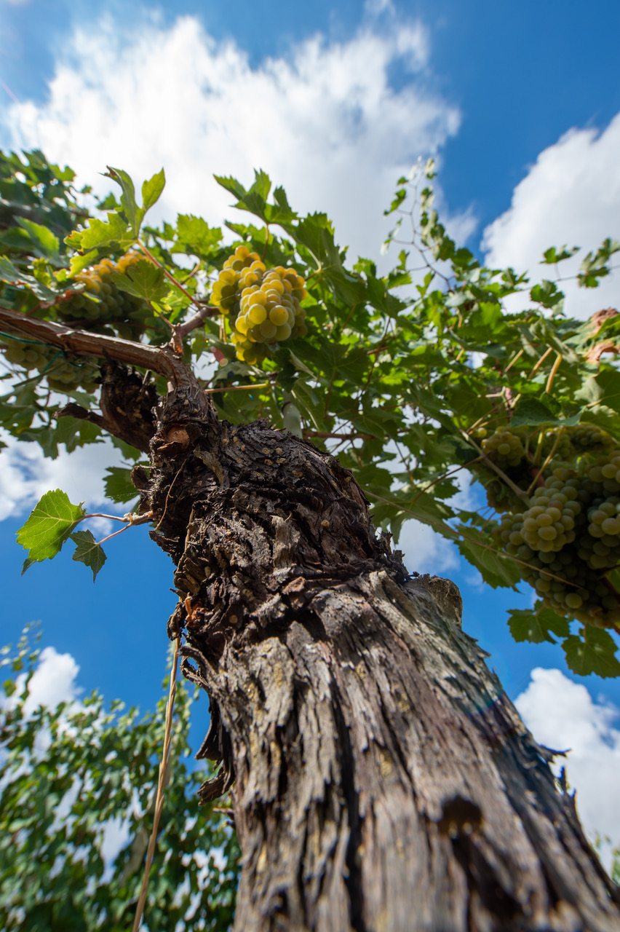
How do the bunch of yellow-green grapes near (541, 446) and the grape leaf near (49, 526) compare, which is closer to the camera?

The grape leaf.

width check, the unripe grape bunch near (259, 303) vs 17 cm: is it wider

No.

How far does the unripe grape bunch near (259, 303) sit from the bunch of yellow-green grapes near (541, 446), in cm? A rough figure will do.

33 cm.

The unripe grape bunch near (259, 303) — depth, in cm? A rough figure will do.

44 cm.

